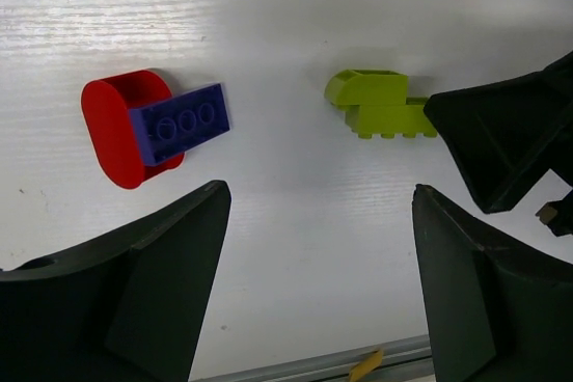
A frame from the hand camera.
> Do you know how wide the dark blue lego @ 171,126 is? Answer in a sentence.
Side to side, the width of the dark blue lego @ 171,126 is about 3 cm.
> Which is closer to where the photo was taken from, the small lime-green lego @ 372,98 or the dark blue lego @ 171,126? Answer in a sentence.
Comparing the small lime-green lego @ 372,98 with the dark blue lego @ 171,126, the nearer to the camera is the dark blue lego.
